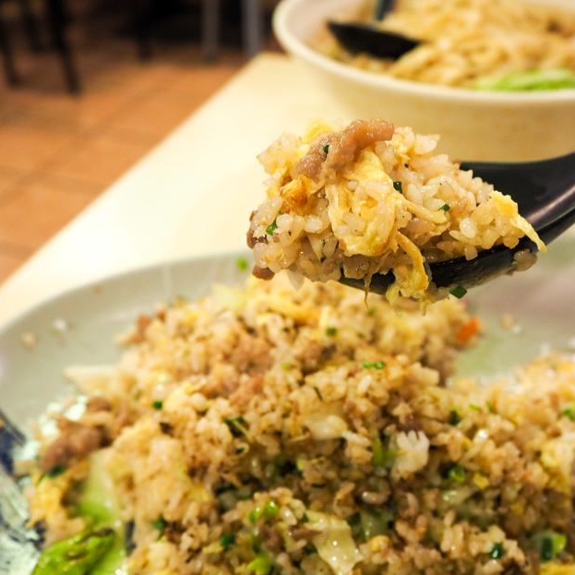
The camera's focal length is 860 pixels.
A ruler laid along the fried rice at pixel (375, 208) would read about 6 cm.
